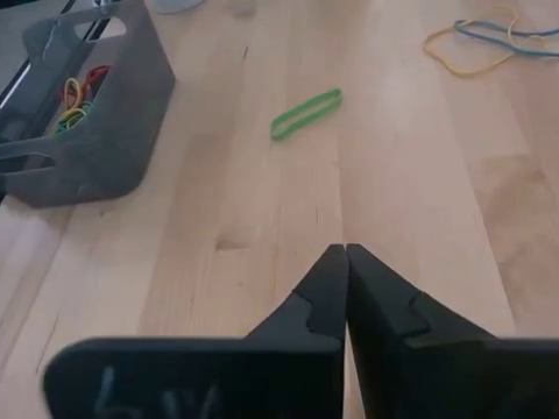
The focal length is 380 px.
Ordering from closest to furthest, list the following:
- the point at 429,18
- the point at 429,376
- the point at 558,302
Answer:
the point at 429,376 → the point at 558,302 → the point at 429,18

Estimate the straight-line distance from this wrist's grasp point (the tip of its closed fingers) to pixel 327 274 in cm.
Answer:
2.3

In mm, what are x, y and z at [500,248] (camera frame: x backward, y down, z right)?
(-223, 24, 136)

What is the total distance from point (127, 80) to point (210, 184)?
11.3 cm

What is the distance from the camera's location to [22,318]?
28.7 cm

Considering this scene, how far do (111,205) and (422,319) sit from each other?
1.050 ft

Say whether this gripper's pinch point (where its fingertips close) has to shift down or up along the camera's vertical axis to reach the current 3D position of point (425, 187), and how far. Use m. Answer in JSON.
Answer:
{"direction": "up", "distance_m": 0.034}

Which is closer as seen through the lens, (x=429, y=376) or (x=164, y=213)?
(x=429, y=376)

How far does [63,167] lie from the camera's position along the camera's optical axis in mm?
302

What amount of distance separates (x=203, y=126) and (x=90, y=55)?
17.7 cm

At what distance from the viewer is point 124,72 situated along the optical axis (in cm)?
32.2

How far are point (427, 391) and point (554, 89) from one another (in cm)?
33.0

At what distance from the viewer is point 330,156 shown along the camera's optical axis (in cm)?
30.4

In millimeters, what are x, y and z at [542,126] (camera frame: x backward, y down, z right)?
(-268, -62, 196)

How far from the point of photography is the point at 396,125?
305mm

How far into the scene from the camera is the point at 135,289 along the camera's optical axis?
0.28m

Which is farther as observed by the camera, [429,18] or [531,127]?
[429,18]

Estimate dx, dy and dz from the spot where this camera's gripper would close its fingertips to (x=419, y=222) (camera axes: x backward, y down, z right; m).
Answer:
(-0.140, -0.009, 0.076)

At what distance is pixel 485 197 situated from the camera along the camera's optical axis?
246 millimetres

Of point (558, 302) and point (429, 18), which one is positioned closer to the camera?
point (558, 302)

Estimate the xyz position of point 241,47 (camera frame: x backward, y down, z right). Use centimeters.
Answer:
(-43.8, -18.7, -4.3)

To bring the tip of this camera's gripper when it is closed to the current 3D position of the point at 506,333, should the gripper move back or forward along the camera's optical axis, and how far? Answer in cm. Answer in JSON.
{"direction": "forward", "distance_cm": 8.7}

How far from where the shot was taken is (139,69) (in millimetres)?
348

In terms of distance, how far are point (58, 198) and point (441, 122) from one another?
329 mm

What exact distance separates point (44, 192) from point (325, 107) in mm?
253

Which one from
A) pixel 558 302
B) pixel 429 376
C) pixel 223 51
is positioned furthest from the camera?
pixel 223 51

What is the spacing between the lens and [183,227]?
299 millimetres
